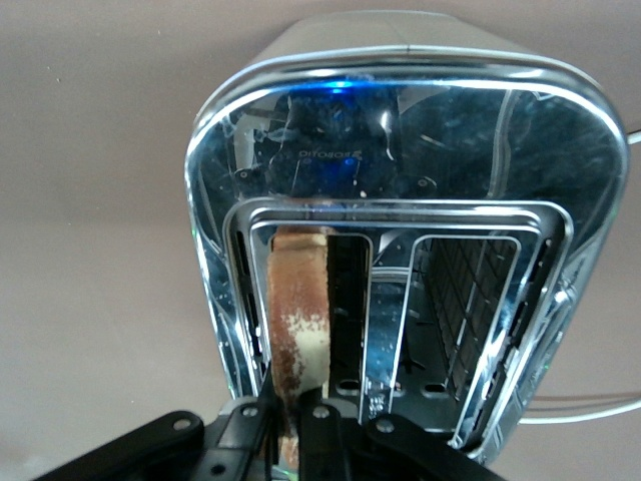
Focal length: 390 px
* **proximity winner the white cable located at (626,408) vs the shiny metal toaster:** shiny metal toaster
